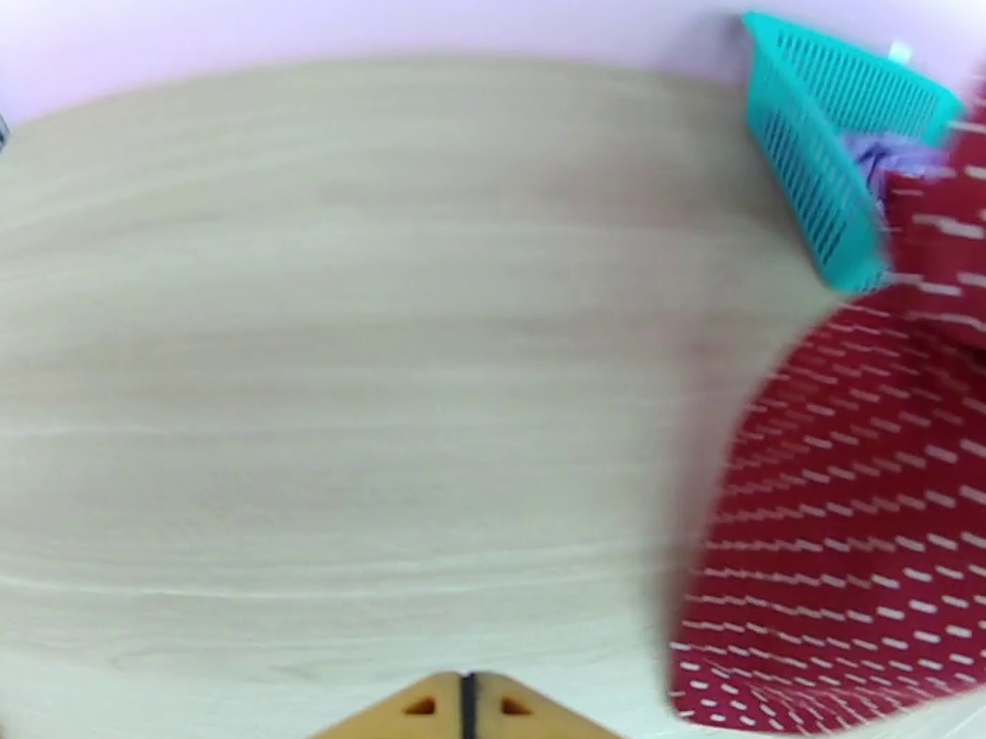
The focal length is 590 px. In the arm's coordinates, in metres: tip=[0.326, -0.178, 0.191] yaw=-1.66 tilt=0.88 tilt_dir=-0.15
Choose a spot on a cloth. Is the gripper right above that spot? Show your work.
Cloth: pixel (850, 599)
Where the gripper would land: (436, 661)
Error right in the image ≈ 0.137 m
Error up in the image ≈ 0.010 m
Image right, in the arm's axes = (cos(yaw), sin(yaw)) = (cos(-1.66), sin(-1.66)) = (-0.089, -0.996)
Image up, in the arm's axes = (-sin(yaw), cos(yaw)) = (0.996, -0.089)
Move = error right · image right + error up · image up = 0.137 · (-0.089, -0.996) + 0.010 · (0.996, -0.089) = (-0.002, -0.137) m
Target = tip + move = (0.326, -0.178) + (-0.002, -0.137) = (0.324, -0.315) m
Length of the move = √((-0.002)² + (-0.137)²) = 0.137 m
Lined up (within 0.02 m)? 0.137 ≥ 0.02, so no
